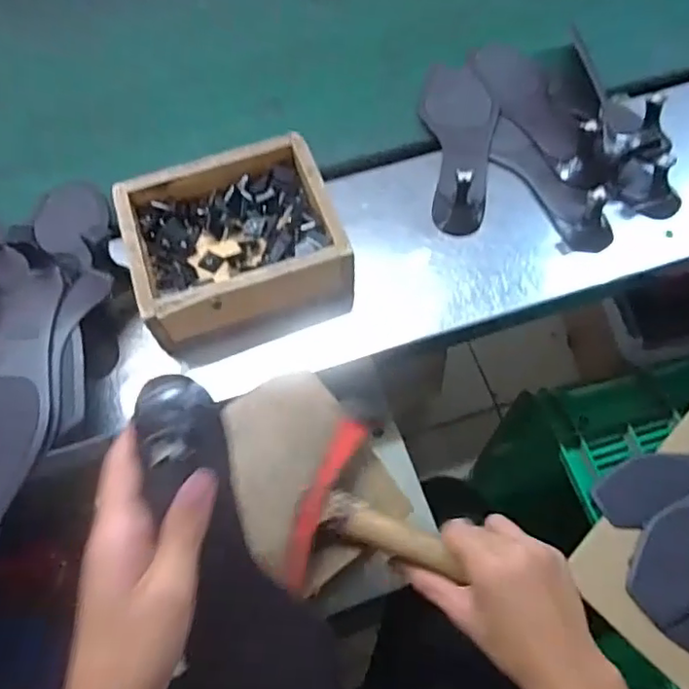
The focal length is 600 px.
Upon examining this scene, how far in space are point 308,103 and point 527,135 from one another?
0.817 feet

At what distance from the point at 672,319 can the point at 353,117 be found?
27.93 inches

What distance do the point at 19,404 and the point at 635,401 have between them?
662 millimetres

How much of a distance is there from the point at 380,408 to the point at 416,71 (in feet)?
1.280

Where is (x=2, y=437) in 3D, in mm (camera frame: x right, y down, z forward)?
(-246, 67, 435)

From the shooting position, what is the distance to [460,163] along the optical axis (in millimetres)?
612

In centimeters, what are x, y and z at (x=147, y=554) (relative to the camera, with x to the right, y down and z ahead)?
(-9.9, 10.6, 30.4)

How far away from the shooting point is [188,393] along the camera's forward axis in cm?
33.0

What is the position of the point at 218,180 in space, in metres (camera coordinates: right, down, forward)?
(-0.116, -0.152, 0.558)

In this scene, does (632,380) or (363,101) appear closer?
(363,101)

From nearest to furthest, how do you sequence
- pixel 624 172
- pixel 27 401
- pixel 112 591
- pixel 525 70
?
pixel 112 591, pixel 27 401, pixel 624 172, pixel 525 70

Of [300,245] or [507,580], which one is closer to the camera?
[507,580]

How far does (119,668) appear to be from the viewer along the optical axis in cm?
28.0

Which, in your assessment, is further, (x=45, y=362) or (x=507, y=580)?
(x=45, y=362)

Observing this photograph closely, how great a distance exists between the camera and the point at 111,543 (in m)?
0.295

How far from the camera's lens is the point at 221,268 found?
553mm

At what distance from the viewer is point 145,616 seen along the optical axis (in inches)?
11.25

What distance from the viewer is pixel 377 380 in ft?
1.998

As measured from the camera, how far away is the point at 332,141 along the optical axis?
0.658 meters

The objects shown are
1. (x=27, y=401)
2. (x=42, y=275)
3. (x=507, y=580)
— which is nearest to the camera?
(x=507, y=580)

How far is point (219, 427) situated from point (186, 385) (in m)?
0.030

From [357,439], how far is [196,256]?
24.1cm

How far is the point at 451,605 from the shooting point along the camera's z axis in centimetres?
41.4
